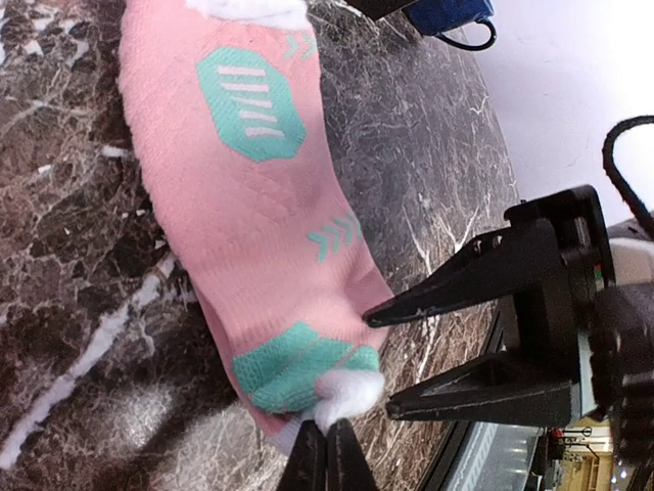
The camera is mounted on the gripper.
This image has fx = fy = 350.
Scanning the image like a line of English text, which would you come to first, the blue mug or the pink sock @ <223, 106>?
=> The pink sock
Scanning the camera image from right to left, does the blue mug show up earlier than the gripper?
=> Yes
If the camera's view of one object were obstructed by the other after lining them up, which would be doing the obstructing, the pink sock @ <223, 106> or the blue mug?
=> The pink sock
Dragging both straight at the camera, does the blue mug reach it before the pink sock @ <223, 106>?
=> No
